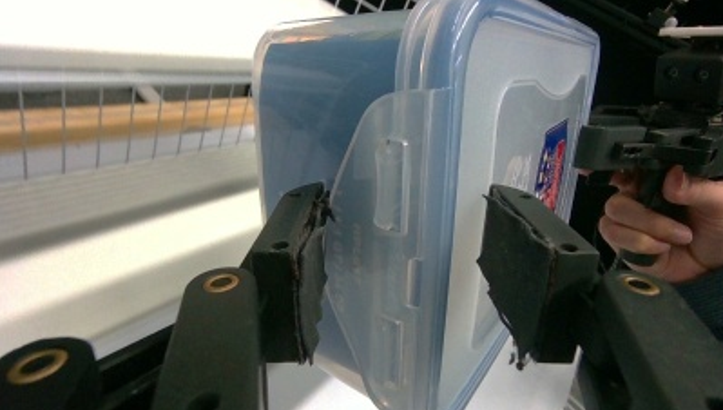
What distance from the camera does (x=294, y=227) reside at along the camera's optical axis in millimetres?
85

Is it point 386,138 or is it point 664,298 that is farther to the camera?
point 386,138

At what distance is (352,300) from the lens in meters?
0.121

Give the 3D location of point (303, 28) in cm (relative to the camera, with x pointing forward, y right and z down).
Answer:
(12.3, -1.8, -5.5)

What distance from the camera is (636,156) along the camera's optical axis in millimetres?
215

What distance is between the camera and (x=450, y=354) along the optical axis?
0.117m

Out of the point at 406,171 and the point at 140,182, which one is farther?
the point at 140,182

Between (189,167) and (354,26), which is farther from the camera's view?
(189,167)

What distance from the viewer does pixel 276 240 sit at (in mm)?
80

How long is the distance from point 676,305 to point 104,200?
376 millimetres

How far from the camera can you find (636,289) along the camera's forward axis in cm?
6.6

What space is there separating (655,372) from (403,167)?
60 mm

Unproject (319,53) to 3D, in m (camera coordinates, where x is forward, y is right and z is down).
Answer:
(0.111, -0.012, -0.043)

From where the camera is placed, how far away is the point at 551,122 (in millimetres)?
190

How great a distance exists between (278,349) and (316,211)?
1.30 inches

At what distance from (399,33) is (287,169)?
6.5 cm

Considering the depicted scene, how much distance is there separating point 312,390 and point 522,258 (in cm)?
25.5

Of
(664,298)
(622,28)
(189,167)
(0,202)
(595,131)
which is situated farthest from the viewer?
(622,28)

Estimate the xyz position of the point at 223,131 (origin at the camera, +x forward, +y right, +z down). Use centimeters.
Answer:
(48.2, -16.8, -8.9)

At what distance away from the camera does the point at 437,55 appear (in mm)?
84

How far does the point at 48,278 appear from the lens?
0.262 meters

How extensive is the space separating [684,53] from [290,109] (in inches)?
10.72

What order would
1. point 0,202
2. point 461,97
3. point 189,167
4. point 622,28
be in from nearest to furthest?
point 461,97 < point 0,202 < point 189,167 < point 622,28
